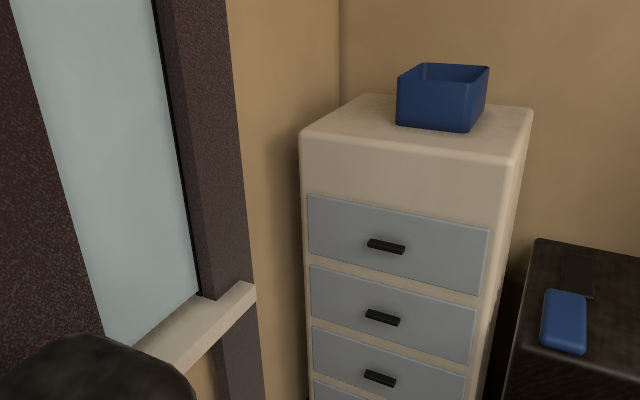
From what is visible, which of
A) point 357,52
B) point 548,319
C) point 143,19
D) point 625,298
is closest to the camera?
point 143,19

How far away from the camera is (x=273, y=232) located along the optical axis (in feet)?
4.94

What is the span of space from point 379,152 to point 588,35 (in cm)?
72.1

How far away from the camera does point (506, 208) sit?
3.590 ft

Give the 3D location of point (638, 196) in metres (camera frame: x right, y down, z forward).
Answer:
(0.976, -0.011, 1.437)

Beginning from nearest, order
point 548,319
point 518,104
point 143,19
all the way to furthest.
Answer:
point 143,19, point 548,319, point 518,104

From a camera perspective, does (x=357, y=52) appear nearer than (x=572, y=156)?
No

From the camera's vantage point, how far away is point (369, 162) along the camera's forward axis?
3.937 ft

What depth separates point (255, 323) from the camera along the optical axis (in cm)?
136.6

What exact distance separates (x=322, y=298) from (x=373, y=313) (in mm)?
179

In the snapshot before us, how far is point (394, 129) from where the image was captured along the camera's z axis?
4.096ft

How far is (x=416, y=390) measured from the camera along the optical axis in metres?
1.44

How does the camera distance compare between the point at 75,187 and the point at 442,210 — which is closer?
the point at 75,187

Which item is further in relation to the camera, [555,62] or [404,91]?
[555,62]

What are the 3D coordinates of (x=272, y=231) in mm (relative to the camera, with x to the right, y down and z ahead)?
(-152, 101, 1499)

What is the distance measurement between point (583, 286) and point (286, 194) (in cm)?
90.9

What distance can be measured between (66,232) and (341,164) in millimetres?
687

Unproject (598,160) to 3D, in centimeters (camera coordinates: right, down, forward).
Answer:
(86.0, -12.2, 144.8)

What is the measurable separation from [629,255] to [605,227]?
0.360 ft

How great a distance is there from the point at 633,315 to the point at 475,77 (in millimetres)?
759

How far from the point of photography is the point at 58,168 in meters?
0.78

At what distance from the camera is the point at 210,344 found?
3.581 feet

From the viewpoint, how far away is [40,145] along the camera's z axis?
0.69 metres
